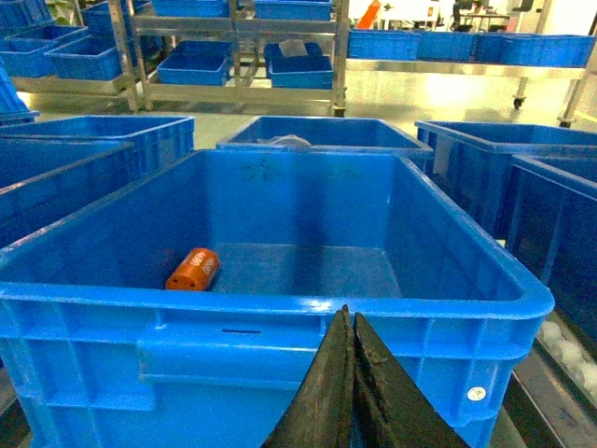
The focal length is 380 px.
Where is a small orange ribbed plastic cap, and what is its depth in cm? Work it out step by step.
Location: (193, 269)
Edges: (180, 262), (209, 286)
Size in pixels = sqrt((209 - 180)**2 + (286 - 262)**2) = 38 px
True size ~ 4.8 cm
Distance = focal length * true size / size in pixels = 380 * 4.8 / 38 = 48.0 cm
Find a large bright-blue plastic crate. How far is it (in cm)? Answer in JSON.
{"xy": [279, 317], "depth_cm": 18.6}
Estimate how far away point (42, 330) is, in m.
0.20
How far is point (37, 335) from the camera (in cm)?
19.9
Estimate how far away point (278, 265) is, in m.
0.57
